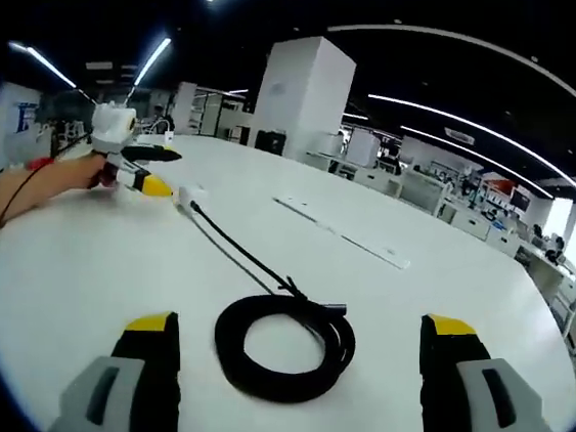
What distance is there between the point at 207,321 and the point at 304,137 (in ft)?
10.198

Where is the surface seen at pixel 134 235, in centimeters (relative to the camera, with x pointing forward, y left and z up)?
(21.7, 19.0, -2.2)

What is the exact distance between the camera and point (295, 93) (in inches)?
109.21

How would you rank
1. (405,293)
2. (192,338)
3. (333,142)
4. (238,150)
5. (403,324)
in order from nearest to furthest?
(192,338), (403,324), (405,293), (238,150), (333,142)

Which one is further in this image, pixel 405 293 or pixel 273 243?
pixel 273 243

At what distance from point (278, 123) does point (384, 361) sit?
3.275m

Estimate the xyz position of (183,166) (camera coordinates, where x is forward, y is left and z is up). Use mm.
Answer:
(580, 312, 149)

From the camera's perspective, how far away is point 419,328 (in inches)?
6.61

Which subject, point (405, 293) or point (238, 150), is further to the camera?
point (238, 150)

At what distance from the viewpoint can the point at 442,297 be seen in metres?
0.224

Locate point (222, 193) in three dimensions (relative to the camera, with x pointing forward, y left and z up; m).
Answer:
(0.423, 0.133, 0.045)

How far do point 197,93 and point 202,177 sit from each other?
6.811 metres

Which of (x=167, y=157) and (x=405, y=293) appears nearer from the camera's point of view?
(x=405, y=293)

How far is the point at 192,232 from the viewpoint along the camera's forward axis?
260 millimetres

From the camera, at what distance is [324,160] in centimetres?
327.5

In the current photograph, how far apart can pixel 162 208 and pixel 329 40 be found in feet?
12.156

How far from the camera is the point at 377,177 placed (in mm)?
2154

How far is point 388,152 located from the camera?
14.102 feet

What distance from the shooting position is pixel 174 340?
76 millimetres

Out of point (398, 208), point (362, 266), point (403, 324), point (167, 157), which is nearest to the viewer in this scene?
point (403, 324)

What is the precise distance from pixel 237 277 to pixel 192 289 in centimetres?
4.7

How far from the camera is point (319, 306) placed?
0.540 feet

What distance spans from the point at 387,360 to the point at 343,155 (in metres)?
2.819
